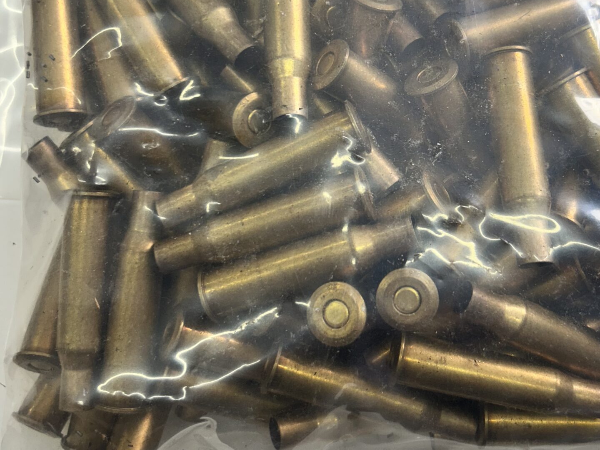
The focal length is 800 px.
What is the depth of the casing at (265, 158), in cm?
19.6
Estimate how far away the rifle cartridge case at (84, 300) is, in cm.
21.1
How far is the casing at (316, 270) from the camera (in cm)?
20.0
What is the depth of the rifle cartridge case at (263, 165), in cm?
19.6
